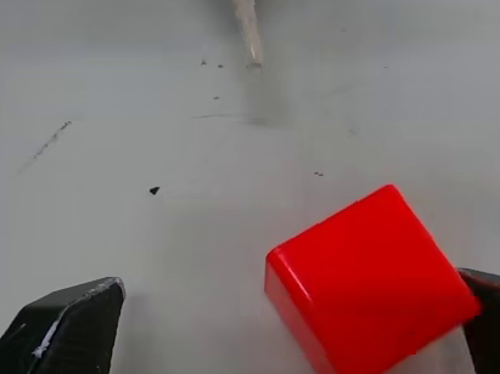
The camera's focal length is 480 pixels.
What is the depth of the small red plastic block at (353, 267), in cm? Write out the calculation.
Real size ≈ 2.8 cm
Edge pixels: (324, 221), (408, 355)
Size in pixels = √((408 − 324)² + (355 − 221)²) = 158 px
Depth = focal length × real size / size in pixels = 480 × 2.8 / 158 = 8.5 cm
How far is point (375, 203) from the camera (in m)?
0.09
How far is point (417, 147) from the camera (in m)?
0.12
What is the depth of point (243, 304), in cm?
11.1
